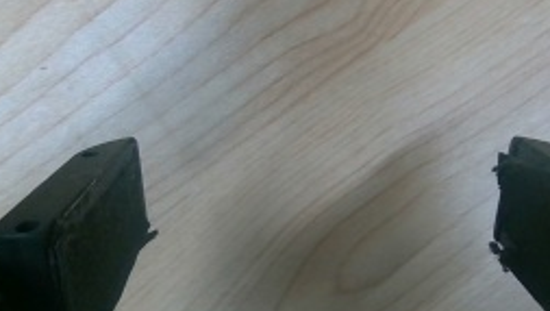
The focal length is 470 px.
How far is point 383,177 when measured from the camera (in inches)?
4.95

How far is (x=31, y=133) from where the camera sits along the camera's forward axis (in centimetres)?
13.5

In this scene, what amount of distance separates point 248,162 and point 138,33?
47mm

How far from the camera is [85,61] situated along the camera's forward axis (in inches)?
5.31

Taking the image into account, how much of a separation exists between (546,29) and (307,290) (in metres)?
0.094

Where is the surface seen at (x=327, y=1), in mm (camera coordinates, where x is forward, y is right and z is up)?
(130, 14, 42)

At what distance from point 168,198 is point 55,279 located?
61mm

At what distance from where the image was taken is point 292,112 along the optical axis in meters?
0.129

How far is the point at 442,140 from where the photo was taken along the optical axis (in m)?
0.125

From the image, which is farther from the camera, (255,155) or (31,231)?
(255,155)

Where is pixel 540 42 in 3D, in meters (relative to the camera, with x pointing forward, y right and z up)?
(0.124, 0.070, 0.030)

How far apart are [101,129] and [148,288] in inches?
1.81

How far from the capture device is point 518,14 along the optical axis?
0.409 ft

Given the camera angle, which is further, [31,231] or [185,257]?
[185,257]

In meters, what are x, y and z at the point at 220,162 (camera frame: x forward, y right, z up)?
(0.130, -0.015, -0.002)

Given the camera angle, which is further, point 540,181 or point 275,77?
point 275,77

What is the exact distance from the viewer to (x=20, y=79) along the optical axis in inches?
5.37

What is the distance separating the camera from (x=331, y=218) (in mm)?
126

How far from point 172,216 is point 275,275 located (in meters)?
0.032

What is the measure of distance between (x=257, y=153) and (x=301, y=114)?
16 mm

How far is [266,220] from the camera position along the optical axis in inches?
5.03
